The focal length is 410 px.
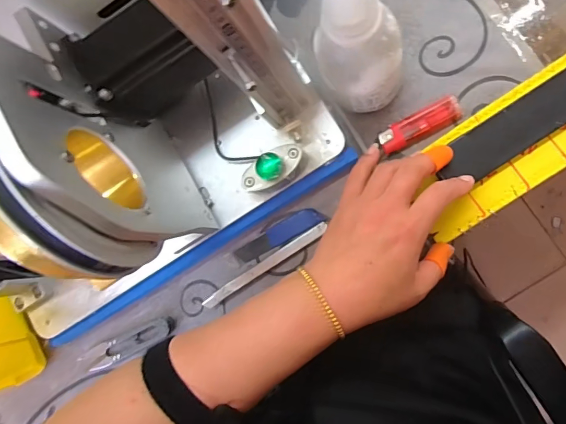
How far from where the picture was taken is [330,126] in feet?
1.203

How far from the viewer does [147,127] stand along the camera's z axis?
1.223 ft

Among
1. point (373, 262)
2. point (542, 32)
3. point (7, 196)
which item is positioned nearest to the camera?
point (7, 196)

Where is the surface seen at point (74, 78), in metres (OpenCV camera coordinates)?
(-0.141, -0.092, 0.307)

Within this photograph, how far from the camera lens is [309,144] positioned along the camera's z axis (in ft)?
1.210

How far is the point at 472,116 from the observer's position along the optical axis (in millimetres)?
341

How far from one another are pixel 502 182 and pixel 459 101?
84 mm

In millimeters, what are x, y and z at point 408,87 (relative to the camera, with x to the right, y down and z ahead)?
(119, -117, 370)

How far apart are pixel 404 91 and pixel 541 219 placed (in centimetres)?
71.5

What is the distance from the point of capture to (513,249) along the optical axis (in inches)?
35.80

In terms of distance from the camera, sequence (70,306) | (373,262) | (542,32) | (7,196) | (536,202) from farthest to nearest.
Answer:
(536,202) > (70,306) > (542,32) > (373,262) > (7,196)

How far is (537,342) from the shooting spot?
1.226 feet

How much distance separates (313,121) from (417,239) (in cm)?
14.8

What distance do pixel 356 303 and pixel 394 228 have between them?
0.062m

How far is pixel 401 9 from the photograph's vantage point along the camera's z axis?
37.7 centimetres

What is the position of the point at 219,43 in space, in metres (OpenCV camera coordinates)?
(-0.035, -0.099, 0.247)

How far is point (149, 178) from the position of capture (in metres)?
0.317

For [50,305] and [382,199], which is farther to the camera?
[50,305]

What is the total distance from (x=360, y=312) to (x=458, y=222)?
12.4 cm

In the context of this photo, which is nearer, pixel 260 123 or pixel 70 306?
pixel 260 123

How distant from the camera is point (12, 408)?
0.468 meters

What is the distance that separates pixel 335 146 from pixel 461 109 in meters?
0.119

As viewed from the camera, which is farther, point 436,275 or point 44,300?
point 44,300
